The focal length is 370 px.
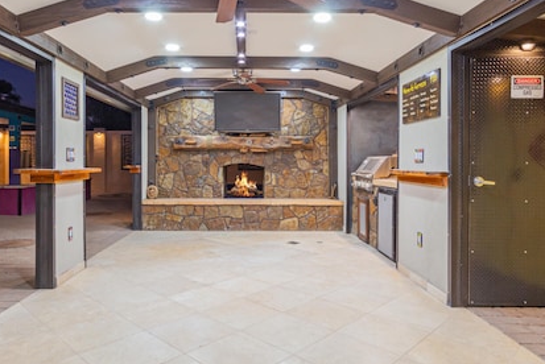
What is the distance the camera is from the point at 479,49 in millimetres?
3464

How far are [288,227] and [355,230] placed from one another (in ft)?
4.01

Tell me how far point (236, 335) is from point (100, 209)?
8.09m

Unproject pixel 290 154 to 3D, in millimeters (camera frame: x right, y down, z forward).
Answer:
(352, -582, 7685)

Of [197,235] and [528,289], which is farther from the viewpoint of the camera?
[197,235]

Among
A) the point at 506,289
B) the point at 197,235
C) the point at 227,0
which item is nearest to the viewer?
the point at 227,0

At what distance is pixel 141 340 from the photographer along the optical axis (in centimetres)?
265

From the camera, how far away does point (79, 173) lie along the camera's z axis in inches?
159

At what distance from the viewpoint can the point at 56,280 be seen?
372 centimetres

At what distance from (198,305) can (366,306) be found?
1.52 meters

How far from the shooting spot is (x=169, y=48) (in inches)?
177

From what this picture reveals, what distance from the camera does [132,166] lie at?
265 inches

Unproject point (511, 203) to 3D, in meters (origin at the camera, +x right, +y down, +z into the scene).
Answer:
(2.17, 0.19, 3.59)

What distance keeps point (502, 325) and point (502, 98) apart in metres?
1.96

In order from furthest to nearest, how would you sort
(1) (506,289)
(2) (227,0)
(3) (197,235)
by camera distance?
(3) (197,235) > (1) (506,289) > (2) (227,0)

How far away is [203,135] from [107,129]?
22.6 ft

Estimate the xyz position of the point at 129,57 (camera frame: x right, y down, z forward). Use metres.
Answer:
(-1.90, -1.66, 4.62)

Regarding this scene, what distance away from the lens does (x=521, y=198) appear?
359 cm

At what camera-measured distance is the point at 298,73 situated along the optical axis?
6148mm

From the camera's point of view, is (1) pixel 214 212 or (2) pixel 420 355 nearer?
(2) pixel 420 355

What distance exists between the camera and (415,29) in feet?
12.2

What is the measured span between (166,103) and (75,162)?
351 cm

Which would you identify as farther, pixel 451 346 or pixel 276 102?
pixel 276 102
